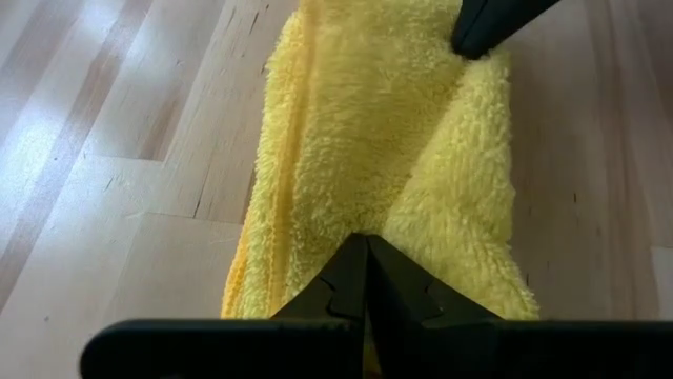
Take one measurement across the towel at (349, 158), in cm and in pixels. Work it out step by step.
Real size: about 7.6 cm
Opposite edges: (257, 158), (508, 159)
Size in the image = sqrt((508 - 257)^2 + (159 - 158)^2) = 251 px
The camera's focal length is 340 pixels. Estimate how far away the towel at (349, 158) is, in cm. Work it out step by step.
Distance = focal length * real size / size in the image = 340 * 7.6 / 251 = 10.3 cm
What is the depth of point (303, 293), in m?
0.066
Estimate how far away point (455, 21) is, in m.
0.113
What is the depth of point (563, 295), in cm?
9.9
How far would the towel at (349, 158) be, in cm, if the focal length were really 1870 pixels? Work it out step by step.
Distance = focal length * real size / size in the image = 1870 * 7.6 / 251 = 56.6 cm
